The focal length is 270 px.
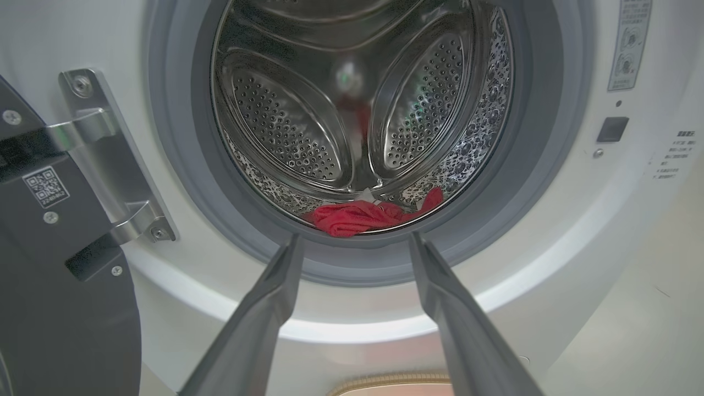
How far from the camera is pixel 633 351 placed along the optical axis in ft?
1.55

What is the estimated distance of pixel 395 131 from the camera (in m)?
0.52

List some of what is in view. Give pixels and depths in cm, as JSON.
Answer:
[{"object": "perforated steel drum", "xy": [286, 126], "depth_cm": 49.2}, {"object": "metal hinge", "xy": [110, 160], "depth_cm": 18.4}]

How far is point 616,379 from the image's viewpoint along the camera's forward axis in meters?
0.43

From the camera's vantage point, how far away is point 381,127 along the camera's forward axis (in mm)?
515

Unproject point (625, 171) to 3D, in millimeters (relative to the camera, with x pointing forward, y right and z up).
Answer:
(222, 233, 16)

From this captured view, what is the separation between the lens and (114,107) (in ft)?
0.56

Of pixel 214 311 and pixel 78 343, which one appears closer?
pixel 78 343

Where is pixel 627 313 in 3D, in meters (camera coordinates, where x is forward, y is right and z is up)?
(0.542, 0.583, -0.261)

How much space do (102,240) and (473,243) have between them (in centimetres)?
29.3

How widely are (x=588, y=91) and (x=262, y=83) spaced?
436 mm

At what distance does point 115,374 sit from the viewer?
176mm

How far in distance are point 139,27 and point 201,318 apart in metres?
0.24

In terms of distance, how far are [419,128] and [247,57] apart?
32.4 cm

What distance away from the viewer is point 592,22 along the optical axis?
16.8cm

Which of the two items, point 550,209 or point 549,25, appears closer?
point 549,25

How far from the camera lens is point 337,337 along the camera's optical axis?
0.983 ft

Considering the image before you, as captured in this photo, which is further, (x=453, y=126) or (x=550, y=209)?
(x=453, y=126)
